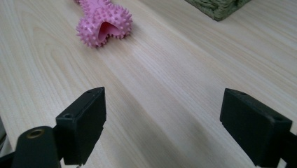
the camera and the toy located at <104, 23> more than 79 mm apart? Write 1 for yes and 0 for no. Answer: 1
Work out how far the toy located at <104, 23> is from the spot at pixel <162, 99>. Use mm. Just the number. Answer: 100
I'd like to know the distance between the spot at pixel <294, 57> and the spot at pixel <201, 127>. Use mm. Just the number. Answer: 120
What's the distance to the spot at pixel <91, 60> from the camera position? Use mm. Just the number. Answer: 164
